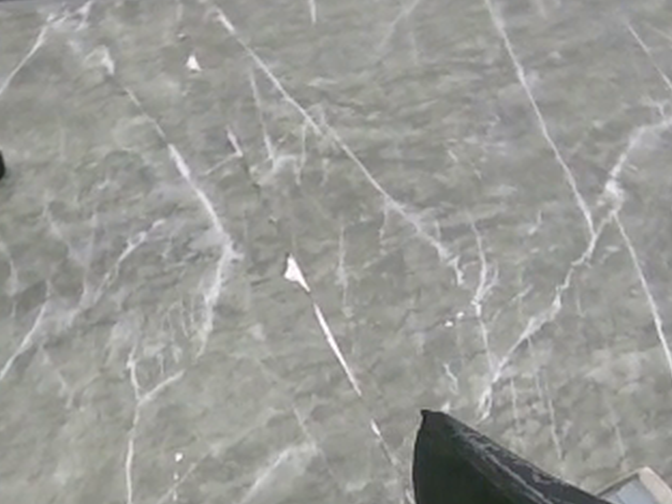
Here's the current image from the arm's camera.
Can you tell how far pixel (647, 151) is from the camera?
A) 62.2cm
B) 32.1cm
A
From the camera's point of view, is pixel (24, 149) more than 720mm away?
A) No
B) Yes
A
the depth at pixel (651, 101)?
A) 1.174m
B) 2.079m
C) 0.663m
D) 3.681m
C
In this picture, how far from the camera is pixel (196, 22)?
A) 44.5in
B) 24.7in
B
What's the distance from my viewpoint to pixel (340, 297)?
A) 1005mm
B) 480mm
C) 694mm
B
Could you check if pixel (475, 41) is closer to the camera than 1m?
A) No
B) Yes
B
